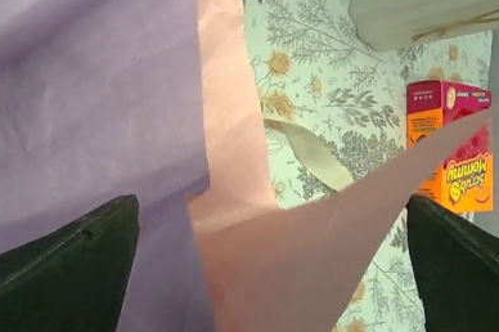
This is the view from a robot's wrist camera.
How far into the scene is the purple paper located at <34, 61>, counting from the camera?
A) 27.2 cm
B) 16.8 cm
A

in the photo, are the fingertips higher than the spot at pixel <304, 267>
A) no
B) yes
B

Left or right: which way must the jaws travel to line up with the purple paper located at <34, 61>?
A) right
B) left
B

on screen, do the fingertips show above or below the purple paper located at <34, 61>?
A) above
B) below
B

